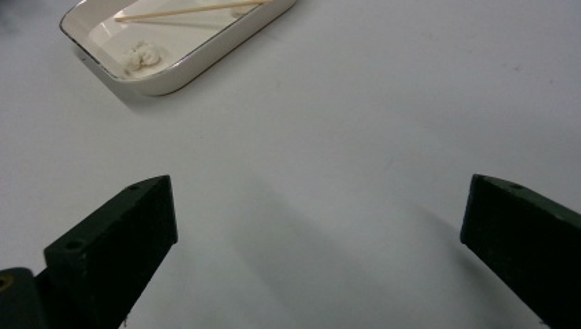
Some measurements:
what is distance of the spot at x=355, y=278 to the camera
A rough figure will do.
10 centimeters.

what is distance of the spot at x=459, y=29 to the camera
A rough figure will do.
17 centimeters.

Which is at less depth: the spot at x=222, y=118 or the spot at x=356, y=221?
The spot at x=356, y=221.

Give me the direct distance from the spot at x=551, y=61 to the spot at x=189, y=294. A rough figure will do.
19 centimeters.

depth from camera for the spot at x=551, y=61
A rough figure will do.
14 centimeters.

